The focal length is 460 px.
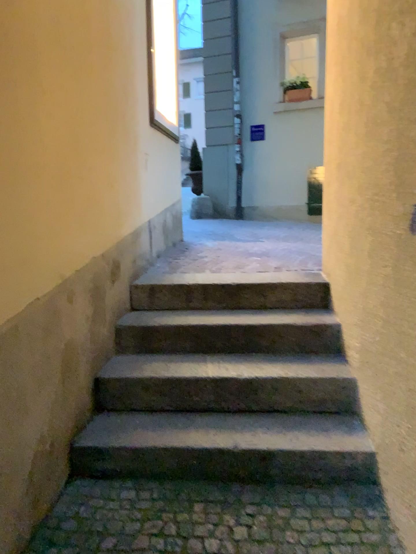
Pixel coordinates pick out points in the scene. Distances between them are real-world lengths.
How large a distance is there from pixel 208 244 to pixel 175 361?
6.65 feet

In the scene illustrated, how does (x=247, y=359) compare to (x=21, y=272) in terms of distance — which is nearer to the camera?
(x=21, y=272)

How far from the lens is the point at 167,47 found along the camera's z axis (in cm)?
343

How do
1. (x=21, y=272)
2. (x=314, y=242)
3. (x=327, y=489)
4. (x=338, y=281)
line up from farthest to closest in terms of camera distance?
(x=314, y=242) > (x=338, y=281) > (x=327, y=489) > (x=21, y=272)

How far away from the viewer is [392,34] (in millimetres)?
1699

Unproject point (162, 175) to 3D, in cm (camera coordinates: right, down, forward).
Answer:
(-35, -76, 364)

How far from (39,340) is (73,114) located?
0.97 meters

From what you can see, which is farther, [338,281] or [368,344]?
[338,281]

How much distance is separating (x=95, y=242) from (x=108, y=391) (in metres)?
0.75

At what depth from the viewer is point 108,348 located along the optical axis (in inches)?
97.7

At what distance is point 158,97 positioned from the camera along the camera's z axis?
3.42 meters

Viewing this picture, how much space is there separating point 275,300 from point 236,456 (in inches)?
44.0

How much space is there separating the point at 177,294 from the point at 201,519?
1.41 meters

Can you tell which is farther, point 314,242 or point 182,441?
point 314,242

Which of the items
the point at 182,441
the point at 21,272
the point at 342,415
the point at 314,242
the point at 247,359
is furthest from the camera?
the point at 314,242

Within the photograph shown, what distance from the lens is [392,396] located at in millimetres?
1720

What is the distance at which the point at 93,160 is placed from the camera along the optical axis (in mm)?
2219

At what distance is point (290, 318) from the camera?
2.64 meters

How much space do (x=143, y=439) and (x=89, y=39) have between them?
6.05ft

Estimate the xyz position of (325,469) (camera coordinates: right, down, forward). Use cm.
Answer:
(48, 81, 189)

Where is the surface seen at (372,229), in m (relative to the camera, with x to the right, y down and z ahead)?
(0.70, -0.18, 1.96)

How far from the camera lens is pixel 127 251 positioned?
2.80 m

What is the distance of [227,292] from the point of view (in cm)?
287
